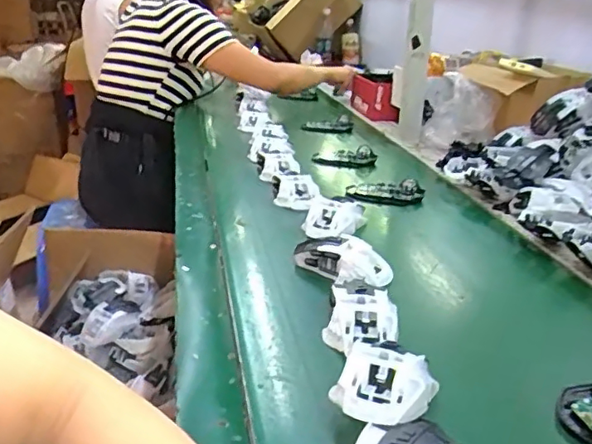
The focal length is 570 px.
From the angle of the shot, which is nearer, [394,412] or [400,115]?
[394,412]

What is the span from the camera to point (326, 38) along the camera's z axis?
2103 millimetres

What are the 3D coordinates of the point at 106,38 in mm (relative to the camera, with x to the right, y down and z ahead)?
(-627, -608, 1886)

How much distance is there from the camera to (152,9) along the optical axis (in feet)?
4.581

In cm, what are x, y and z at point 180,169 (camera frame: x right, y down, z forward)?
(-19.7, -9.0, 97.2)

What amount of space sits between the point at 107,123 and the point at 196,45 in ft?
1.077

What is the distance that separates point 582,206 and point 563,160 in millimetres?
83

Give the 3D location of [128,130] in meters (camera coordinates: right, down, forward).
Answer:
(-0.418, -0.229, 1.425)

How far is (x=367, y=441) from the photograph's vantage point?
0.362 meters

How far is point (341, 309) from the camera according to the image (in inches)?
20.47

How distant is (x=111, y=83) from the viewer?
141.6 cm

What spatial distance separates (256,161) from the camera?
1.002 m

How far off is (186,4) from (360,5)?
35.26 inches

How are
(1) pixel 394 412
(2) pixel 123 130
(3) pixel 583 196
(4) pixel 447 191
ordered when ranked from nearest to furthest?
(1) pixel 394 412
(3) pixel 583 196
(4) pixel 447 191
(2) pixel 123 130

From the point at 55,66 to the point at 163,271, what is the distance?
5.114ft

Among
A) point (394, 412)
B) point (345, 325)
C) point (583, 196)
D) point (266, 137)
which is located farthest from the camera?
point (266, 137)

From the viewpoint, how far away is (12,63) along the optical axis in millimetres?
2286

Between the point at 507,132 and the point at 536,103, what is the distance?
0.099 metres

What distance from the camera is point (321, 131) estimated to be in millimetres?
1241

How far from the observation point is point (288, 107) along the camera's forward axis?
161.3 cm

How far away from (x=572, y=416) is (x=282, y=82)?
118.4cm

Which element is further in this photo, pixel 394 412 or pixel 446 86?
pixel 446 86

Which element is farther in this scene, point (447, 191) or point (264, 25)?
point (264, 25)
